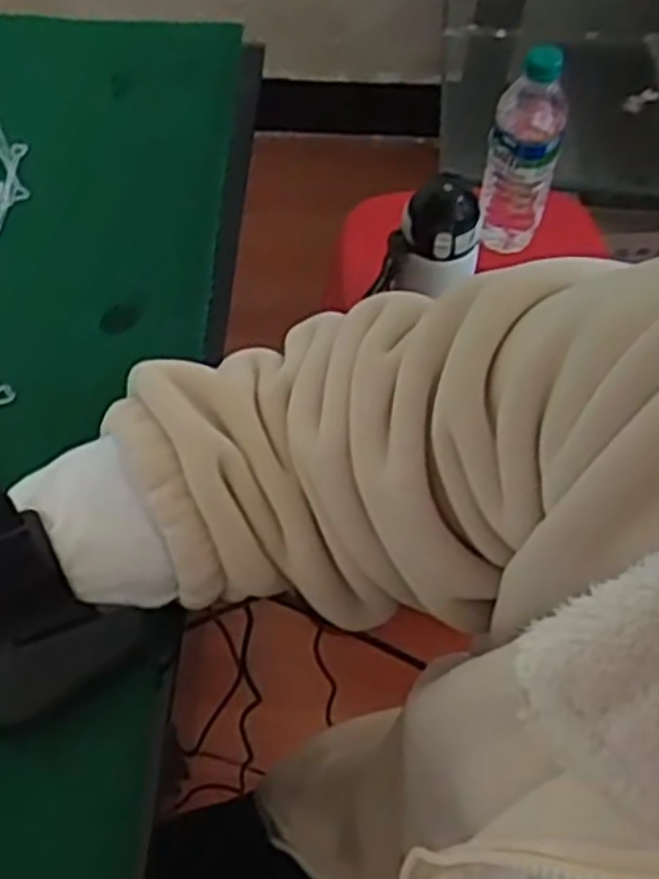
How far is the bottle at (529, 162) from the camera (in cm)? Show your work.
Opposite edges: (549, 44), (495, 253)
True span: about 21.2 cm
Apparent span = sqrt((549 - 495)^2 + (253 - 44)^2) = 216 px
Focal length: about 950 px
Distance = focal length * true span / apparent span = 950 * 21.2 / 216 = 93.2 cm
